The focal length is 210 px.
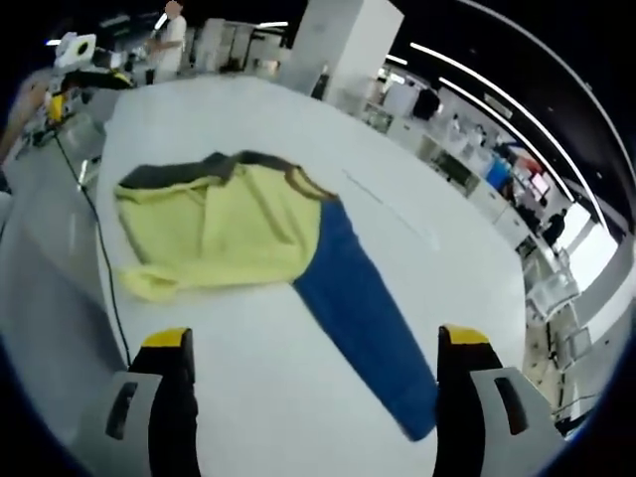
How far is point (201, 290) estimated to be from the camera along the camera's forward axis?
23.2 centimetres

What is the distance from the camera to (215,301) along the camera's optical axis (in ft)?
0.752

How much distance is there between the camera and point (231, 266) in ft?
0.810

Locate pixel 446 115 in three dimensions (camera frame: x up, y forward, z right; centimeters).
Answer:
(383.1, 480.8, 411.4)

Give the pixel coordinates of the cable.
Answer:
(109, 268)

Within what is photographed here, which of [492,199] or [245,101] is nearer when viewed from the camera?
[245,101]

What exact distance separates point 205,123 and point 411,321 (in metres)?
0.751

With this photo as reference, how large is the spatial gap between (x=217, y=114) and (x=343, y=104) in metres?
2.613

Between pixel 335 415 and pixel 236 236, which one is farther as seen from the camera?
pixel 236 236

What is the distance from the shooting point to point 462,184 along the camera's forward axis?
250.4 cm

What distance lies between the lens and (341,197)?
1.486 ft

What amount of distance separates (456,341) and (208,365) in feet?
0.748

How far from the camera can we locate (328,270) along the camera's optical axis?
0.309 metres

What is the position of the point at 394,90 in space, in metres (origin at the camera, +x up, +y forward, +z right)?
(1.699, 1.869, 0.910)

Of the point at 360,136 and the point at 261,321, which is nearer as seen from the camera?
the point at 261,321

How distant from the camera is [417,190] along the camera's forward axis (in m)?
0.629

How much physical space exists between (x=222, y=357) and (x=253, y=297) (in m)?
0.087

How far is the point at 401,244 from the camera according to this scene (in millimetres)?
409
